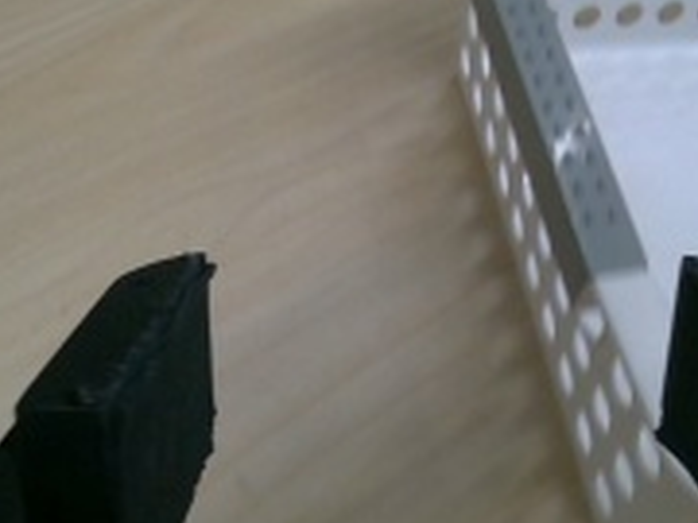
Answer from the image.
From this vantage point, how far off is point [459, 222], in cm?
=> 23.4 cm.
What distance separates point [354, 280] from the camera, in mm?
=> The camera is 223 mm from point [354, 280].
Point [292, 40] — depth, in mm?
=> Somewhere near 266 mm.
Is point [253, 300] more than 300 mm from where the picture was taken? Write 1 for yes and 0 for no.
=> 0
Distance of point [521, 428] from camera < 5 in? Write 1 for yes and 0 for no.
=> 0
